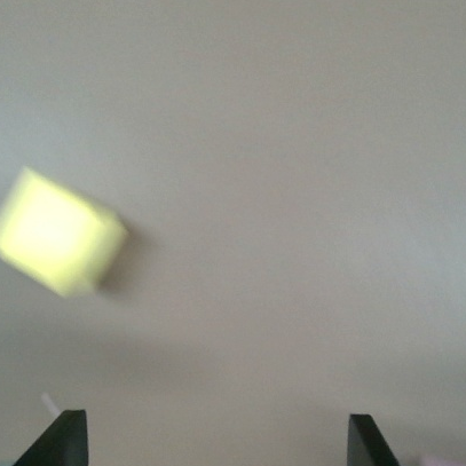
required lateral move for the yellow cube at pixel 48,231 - left
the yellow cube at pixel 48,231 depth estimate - 32.6cm
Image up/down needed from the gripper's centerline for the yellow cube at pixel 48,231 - up
